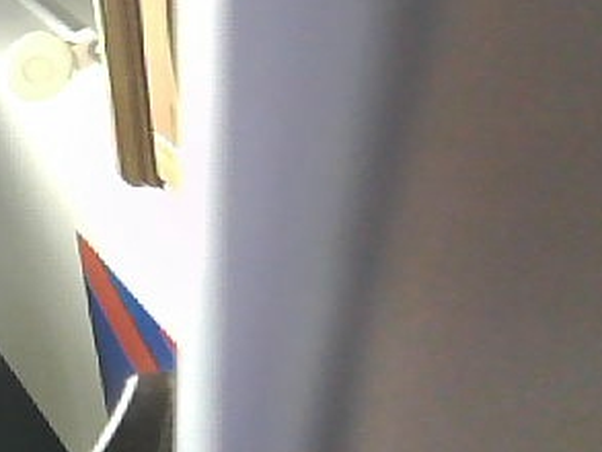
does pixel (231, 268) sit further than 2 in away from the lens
Yes
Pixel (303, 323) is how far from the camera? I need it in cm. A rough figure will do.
Pixel (303, 323) appears at a camera distance of 9 cm.
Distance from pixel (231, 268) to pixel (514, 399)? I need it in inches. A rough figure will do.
The estimated distance from pixel (231, 268) to pixel (514, 399) is 8 in.
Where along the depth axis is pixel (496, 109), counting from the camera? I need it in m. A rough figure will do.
In camera coordinates, pixel (496, 109) has a depth of 0.25 m.
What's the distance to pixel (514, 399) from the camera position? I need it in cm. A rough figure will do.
Along the camera's viewing axis, pixel (514, 399) is 26 cm out.
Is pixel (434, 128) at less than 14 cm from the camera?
No
